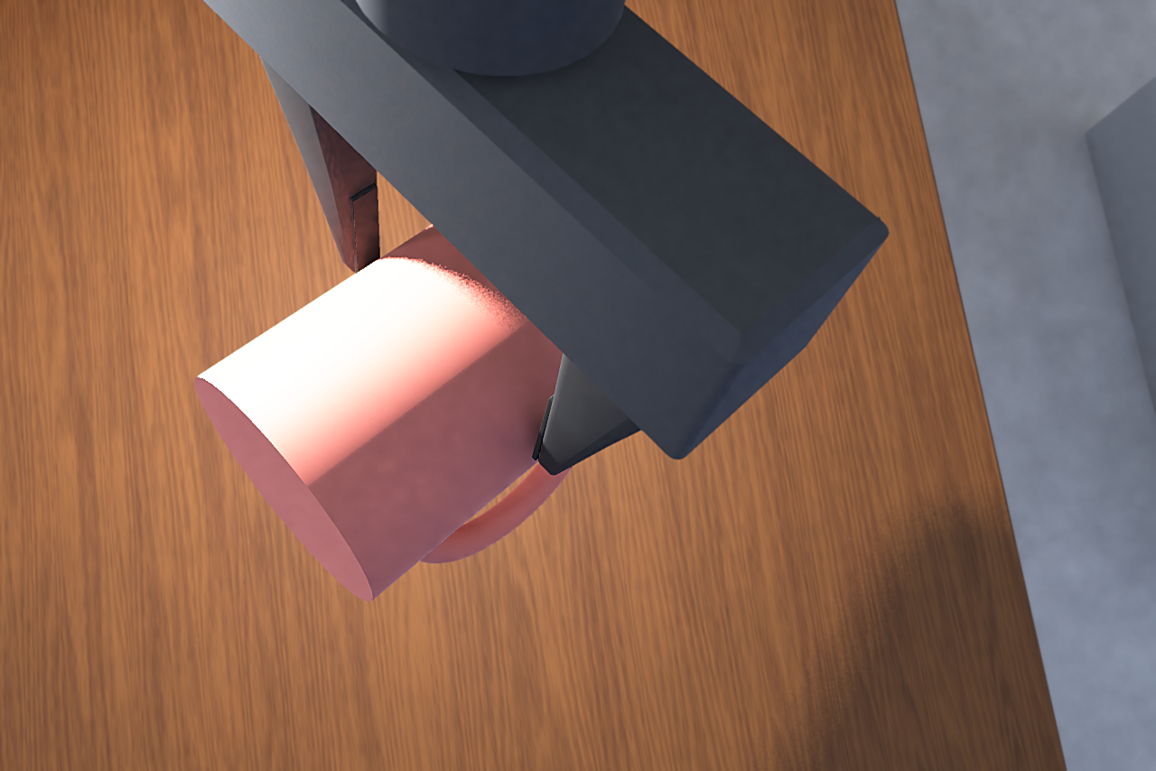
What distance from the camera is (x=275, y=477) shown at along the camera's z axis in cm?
23.6

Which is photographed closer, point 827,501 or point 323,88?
point 323,88

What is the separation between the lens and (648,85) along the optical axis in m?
0.149

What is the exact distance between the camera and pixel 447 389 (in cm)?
22.7

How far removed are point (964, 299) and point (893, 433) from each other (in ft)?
2.671

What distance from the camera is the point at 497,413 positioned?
234 millimetres

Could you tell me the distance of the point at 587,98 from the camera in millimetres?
146

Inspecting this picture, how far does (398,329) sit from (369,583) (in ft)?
0.198

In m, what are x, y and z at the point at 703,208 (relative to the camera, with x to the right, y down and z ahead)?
(0.018, -0.026, 0.140)

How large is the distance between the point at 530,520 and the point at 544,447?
290 millimetres

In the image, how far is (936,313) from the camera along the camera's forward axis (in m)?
0.542

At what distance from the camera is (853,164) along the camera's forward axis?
556 millimetres

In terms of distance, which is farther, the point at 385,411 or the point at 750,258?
the point at 385,411

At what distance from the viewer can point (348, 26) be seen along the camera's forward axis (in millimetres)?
154

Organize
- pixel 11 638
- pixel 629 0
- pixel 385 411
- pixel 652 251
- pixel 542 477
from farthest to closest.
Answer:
1. pixel 629 0
2. pixel 11 638
3. pixel 542 477
4. pixel 385 411
5. pixel 652 251

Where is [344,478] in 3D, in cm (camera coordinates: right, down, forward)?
(-5.2, 2.1, 21.4)

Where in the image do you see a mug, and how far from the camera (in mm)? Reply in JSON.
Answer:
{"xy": [393, 415], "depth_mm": 220}

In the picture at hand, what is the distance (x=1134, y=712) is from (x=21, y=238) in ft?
4.187
